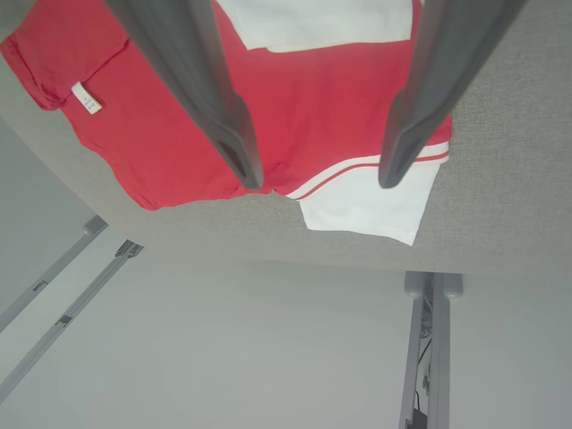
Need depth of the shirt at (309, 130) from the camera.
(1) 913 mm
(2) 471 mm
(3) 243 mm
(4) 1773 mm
(3) 243 mm
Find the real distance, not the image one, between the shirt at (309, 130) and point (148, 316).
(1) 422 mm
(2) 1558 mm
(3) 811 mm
(3) 811 mm
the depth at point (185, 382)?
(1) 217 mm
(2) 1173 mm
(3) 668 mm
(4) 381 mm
(3) 668 mm
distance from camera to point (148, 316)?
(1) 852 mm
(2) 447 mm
(1) 852 mm
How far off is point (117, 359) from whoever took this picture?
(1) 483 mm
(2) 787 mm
(2) 787 mm
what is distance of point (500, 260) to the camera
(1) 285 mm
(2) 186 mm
(1) 285 mm
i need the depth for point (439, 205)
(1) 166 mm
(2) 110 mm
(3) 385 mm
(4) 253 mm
(4) 253 mm
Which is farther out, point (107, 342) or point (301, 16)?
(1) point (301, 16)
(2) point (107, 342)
(2) point (107, 342)
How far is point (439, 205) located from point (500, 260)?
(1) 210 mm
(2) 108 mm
(2) 108 mm
